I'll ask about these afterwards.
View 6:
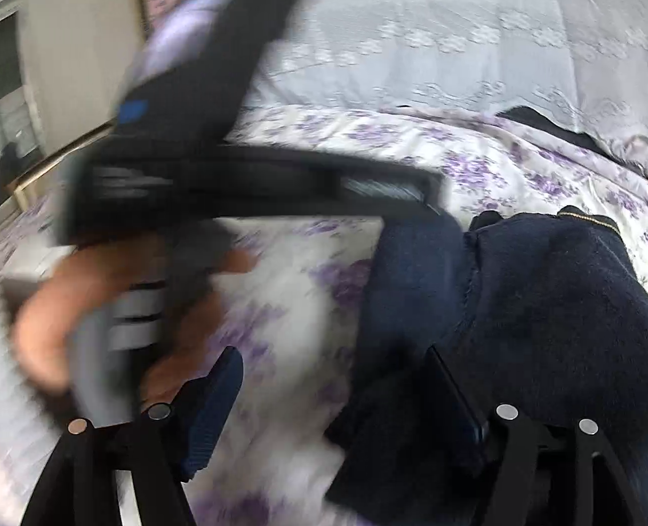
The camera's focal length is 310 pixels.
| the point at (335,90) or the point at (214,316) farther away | the point at (335,90) |
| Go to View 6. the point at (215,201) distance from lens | 8 centimetres |
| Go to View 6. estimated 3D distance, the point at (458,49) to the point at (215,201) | 53 centimetres |
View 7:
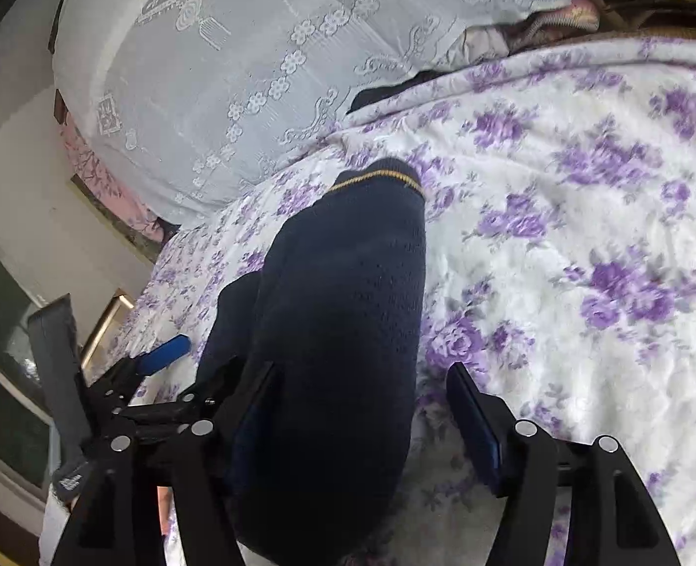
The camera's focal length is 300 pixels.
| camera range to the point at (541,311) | 10 centimetres |
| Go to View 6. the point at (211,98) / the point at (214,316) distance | 9 centimetres |
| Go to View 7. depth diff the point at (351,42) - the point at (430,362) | 25 centimetres |
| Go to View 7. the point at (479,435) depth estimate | 8 centimetres |
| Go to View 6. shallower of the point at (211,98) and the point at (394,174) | the point at (211,98) |
